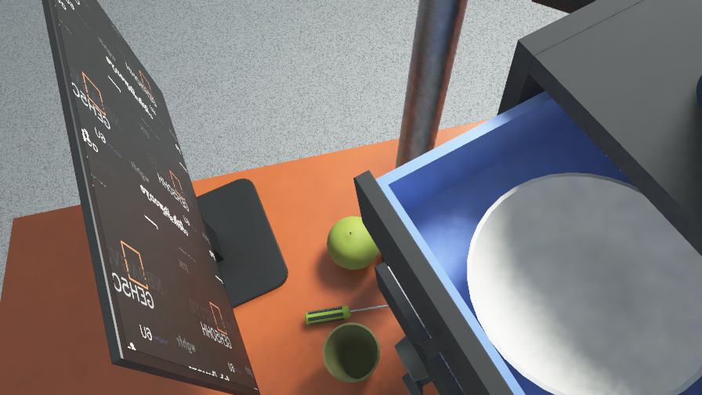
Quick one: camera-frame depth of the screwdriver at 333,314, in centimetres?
74.2 centimeters
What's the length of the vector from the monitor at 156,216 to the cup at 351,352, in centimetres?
36.6 centimeters
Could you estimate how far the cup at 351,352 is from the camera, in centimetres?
73.1 centimeters
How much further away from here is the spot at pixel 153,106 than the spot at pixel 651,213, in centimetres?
40.1 centimeters
